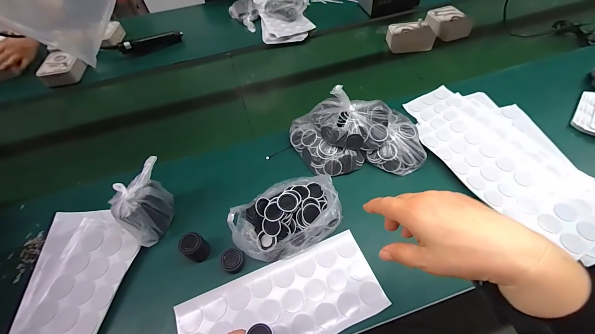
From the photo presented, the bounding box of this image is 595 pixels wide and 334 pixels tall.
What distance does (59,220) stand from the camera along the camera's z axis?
50.6cm

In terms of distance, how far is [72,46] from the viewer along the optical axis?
325 mm

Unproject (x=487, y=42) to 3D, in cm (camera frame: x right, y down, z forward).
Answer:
(60.3, -39.3, 80.7)

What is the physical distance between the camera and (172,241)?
19.43 inches

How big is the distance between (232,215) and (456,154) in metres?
0.489

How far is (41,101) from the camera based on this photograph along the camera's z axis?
30.63 inches

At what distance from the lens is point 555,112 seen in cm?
61.3

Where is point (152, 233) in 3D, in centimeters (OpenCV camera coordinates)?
(-26.7, 12.2, 46.9)

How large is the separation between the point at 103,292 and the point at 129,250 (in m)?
0.074

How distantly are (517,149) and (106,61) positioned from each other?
3.838 feet

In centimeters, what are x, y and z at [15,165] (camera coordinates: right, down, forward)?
(-70.0, -0.5, 63.3)

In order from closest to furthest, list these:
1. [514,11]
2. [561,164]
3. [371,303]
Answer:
[371,303] → [561,164] → [514,11]

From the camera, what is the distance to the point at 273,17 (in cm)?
93.9

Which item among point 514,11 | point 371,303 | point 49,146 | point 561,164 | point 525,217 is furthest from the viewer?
point 514,11

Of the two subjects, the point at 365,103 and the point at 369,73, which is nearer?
the point at 365,103

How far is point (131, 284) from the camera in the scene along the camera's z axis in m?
0.452

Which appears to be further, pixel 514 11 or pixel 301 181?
pixel 514 11

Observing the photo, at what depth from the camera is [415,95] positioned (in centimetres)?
67.9

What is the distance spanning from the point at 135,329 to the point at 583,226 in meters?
0.789

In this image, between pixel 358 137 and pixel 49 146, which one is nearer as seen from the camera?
pixel 358 137

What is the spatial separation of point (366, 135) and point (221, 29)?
3.681ft

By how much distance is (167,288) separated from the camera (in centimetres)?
45.0

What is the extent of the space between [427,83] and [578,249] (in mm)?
488
